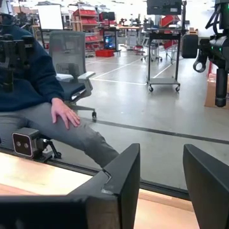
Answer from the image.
Q: Depth-wise, the spot at column 2, row 92 or the spot at column 147, row 163: which comes first? Format: JSON
A: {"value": "spot at column 2, row 92"}
Q: Work out how far the grey swivel office chair located at column 68, row 51 is from the camera's viewpoint. Answer in metres. A rough figure will do. Format: JSON
A: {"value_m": 1.9}
Q: Depth to the spot at column 225, row 131, please. Answer in metres. A rough figure will do. Format: JSON
A: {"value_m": 1.8}
Q: Find the distance between the spot at column 107, row 57 and the grey swivel office chair located at column 68, row 51. Answer in metres. A rough figure will do. Format: JSON
A: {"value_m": 2.9}
Q: Calculate the distance from the spot at column 147, row 163 to the spot at column 165, row 150. Answer in metres. A rough figure will do. Format: JSON
A: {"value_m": 0.2}
